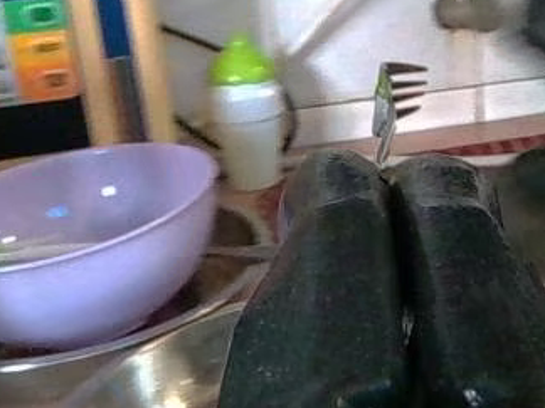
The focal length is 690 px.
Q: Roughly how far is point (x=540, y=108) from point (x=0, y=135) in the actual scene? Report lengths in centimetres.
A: Approx. 47.2 centimetres.
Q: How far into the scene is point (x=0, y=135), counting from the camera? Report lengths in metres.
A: Approx. 0.399 metres.
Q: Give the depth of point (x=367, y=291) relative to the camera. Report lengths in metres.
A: Approx. 0.065 metres.
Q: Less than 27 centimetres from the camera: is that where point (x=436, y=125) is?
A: Nope.
